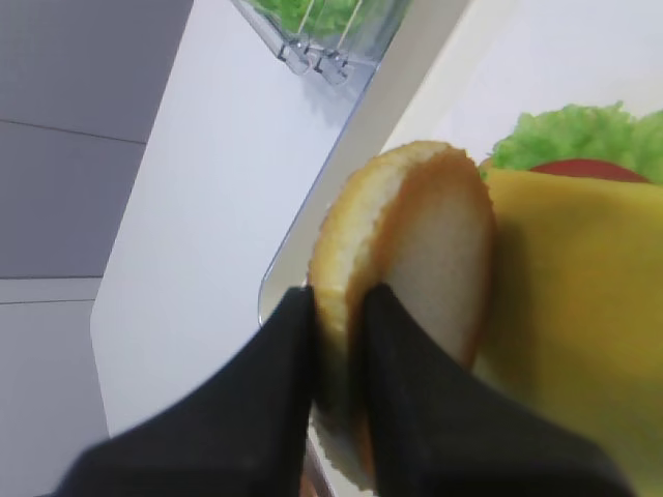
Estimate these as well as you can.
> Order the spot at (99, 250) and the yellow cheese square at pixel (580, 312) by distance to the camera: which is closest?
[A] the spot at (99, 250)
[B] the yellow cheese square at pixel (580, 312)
B
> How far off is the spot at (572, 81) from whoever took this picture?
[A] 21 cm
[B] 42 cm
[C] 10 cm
A
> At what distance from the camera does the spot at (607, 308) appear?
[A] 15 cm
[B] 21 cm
A
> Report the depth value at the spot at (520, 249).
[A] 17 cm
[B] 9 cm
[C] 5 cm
A
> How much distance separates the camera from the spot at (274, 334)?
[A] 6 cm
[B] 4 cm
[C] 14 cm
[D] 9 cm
D
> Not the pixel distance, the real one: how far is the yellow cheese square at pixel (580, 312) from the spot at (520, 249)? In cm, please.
3 cm
